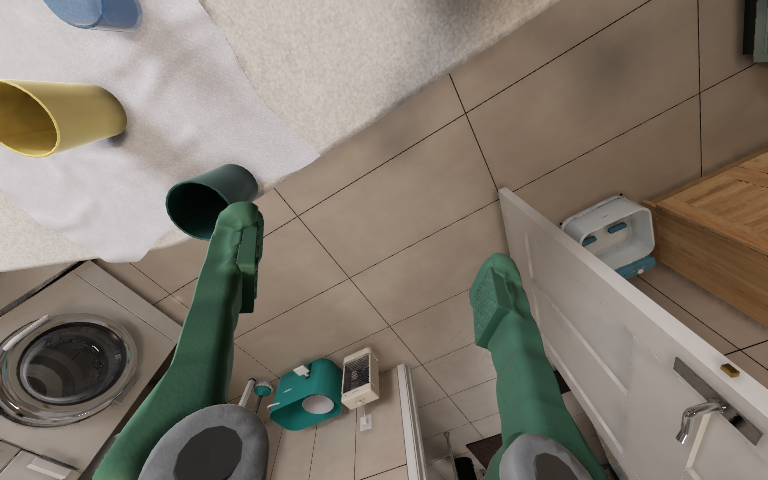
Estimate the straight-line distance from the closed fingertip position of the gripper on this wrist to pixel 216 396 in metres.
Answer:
0.088

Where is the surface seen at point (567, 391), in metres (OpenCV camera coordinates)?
(1.421, 1.173, 2.201)

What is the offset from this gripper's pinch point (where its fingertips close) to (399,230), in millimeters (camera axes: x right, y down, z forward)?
(84, -56, 1330)

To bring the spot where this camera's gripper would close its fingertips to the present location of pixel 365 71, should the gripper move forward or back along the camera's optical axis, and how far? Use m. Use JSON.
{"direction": "forward", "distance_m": 0.223}

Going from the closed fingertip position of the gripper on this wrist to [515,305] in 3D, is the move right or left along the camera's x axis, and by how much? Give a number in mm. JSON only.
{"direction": "right", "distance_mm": 54}

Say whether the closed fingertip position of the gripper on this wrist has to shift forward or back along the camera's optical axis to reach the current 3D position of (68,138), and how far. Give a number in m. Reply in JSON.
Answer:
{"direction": "forward", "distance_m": 0.161}

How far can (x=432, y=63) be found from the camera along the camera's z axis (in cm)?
35.8

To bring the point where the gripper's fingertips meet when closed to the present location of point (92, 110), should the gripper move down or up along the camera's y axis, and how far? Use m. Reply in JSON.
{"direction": "up", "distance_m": 0.153}

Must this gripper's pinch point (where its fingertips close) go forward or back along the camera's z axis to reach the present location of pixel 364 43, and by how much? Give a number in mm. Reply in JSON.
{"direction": "forward", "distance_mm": 208}

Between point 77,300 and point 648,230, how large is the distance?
2.716m

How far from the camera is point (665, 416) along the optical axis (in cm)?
70.3

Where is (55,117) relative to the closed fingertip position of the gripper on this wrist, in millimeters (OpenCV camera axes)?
(-319, -127, 144)

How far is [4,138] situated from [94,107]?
0.268 feet

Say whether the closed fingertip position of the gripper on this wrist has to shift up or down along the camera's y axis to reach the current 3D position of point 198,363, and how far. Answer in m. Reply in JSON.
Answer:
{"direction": "down", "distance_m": 0.020}

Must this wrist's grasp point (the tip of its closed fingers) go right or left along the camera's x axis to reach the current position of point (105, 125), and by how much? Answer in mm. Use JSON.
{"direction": "left", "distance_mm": 328}

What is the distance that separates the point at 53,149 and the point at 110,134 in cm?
7.7

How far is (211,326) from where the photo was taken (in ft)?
0.227

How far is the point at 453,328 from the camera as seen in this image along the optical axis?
6.021ft

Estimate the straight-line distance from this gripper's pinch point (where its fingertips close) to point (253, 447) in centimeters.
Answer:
9.4

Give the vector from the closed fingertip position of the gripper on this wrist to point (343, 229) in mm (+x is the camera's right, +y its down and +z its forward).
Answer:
(-202, -60, 1311)
